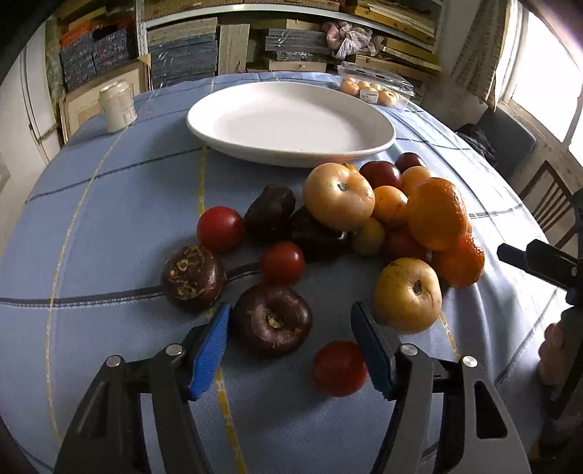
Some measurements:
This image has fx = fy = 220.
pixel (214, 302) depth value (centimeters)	13.0
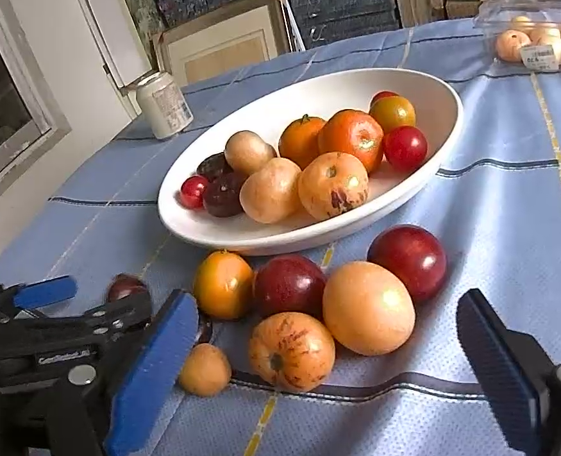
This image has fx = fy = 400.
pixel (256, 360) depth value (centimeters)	18.1
